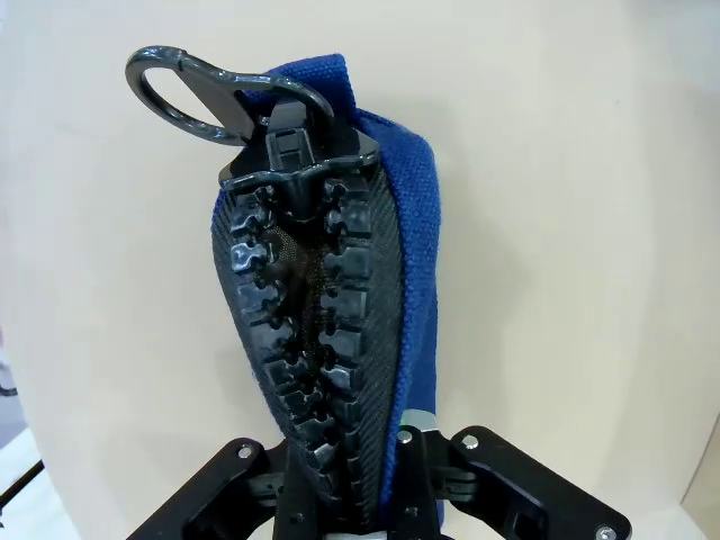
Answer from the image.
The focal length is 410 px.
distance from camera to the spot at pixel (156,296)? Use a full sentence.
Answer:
The range from the camera to the spot at pixel (156,296) is 182 mm.
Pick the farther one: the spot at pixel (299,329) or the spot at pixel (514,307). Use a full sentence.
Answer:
Of the spot at pixel (299,329) and the spot at pixel (514,307), the more remote from the camera is the spot at pixel (514,307).
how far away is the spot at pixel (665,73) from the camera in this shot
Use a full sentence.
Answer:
The depth at the spot at pixel (665,73) is 153 mm.
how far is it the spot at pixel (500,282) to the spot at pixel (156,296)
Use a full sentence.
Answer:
The distance separating the spot at pixel (500,282) and the spot at pixel (156,296) is roughly 162 mm.
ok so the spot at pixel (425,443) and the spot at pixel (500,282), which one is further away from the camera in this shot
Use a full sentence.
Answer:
Of the spot at pixel (425,443) and the spot at pixel (500,282), the more distant from the viewpoint is the spot at pixel (500,282).
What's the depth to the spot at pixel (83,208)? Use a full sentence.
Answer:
The estimated depth of the spot at pixel (83,208) from the camera is 173 mm.
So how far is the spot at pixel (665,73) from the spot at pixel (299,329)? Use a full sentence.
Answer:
Measured in 3D, the distance from the spot at pixel (665,73) to the spot at pixel (299,329) is 223 mm.
